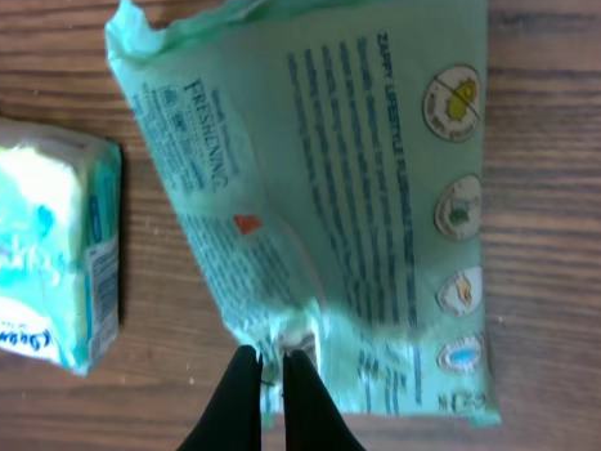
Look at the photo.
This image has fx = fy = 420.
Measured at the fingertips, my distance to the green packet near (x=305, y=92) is 64 mm.
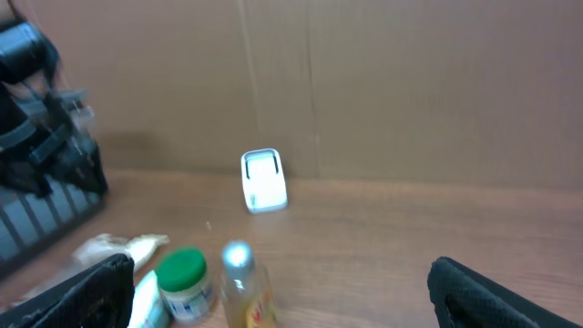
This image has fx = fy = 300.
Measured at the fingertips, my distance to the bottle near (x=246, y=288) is 240 mm.
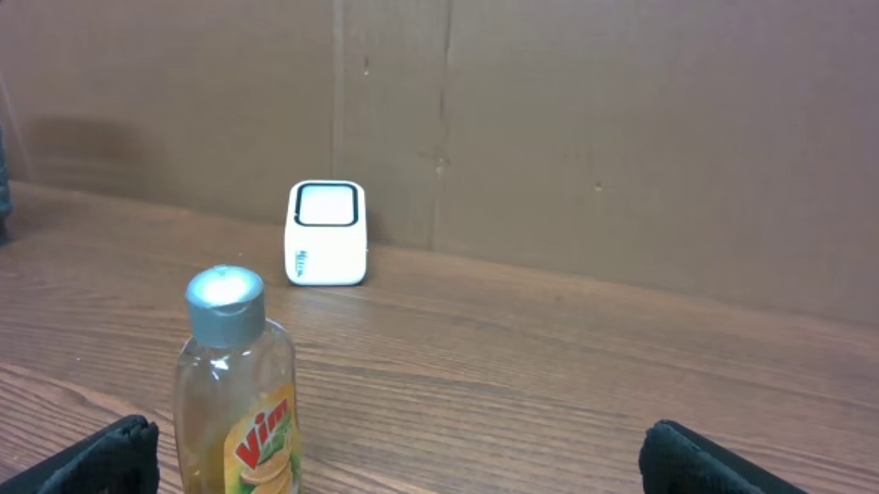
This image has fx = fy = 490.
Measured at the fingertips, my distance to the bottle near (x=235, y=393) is 143 mm.
